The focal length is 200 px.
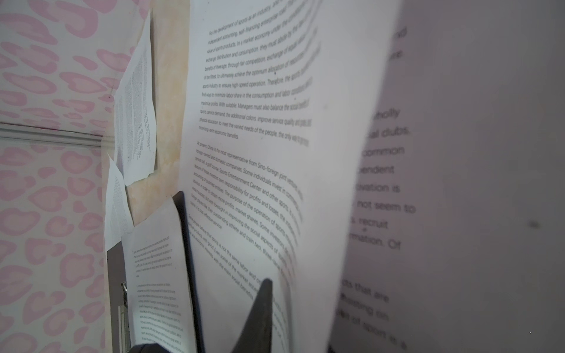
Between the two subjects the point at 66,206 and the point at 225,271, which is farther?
the point at 66,206

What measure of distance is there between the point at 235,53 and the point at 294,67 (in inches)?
2.44

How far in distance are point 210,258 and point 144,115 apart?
23.6 centimetres

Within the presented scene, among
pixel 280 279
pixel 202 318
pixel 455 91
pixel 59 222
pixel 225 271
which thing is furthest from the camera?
pixel 59 222

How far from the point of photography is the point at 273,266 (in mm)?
113

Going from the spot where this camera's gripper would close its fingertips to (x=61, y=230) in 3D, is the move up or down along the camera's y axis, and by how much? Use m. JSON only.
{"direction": "down", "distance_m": 0.098}

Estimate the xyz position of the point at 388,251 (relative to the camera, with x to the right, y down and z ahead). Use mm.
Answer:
(39, 26, 72)

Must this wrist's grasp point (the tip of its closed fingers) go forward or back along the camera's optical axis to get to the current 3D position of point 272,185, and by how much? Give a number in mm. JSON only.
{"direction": "forward", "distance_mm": 18}

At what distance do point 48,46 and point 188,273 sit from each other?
481mm

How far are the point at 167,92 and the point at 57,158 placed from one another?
0.679m

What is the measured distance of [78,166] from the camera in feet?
2.099

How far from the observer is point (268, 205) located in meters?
0.115

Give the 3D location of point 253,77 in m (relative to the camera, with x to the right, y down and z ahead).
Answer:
(-0.017, -0.058, 0.124)

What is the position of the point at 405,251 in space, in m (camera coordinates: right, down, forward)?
(0.043, 0.024, 0.069)

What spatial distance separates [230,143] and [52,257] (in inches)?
30.90

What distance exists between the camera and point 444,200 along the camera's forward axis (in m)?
0.062

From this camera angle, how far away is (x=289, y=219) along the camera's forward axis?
0.104 meters

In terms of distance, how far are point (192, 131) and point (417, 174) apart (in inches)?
7.00

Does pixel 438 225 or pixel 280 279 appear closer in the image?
pixel 438 225

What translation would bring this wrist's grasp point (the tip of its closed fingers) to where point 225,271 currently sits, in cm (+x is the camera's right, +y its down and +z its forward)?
(-3.9, 1.5, 5.1)

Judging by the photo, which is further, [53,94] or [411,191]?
[53,94]

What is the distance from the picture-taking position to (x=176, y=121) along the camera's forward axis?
21.0cm

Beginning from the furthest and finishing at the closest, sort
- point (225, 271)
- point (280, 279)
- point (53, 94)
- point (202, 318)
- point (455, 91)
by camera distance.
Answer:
point (53, 94) → point (202, 318) → point (225, 271) → point (280, 279) → point (455, 91)

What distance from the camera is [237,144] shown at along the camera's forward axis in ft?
0.447

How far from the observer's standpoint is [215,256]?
0.507 feet

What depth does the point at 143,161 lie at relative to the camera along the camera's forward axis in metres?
0.289

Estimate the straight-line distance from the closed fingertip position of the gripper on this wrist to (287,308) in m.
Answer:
0.018
